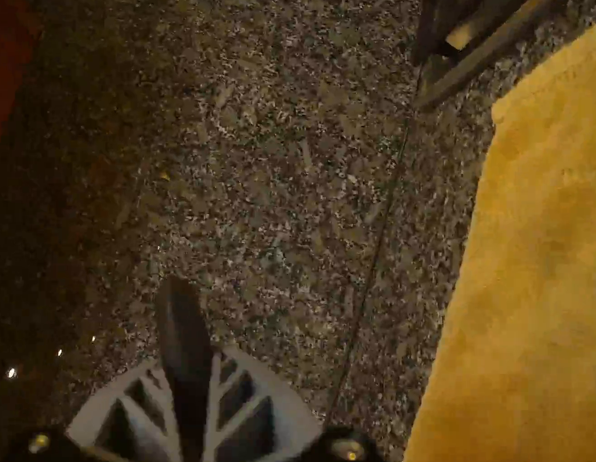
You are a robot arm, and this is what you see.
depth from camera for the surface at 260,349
About 467 mm.
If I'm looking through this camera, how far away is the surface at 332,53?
About 530 mm.
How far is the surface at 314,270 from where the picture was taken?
About 490 mm.
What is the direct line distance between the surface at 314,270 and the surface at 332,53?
About 258 mm.
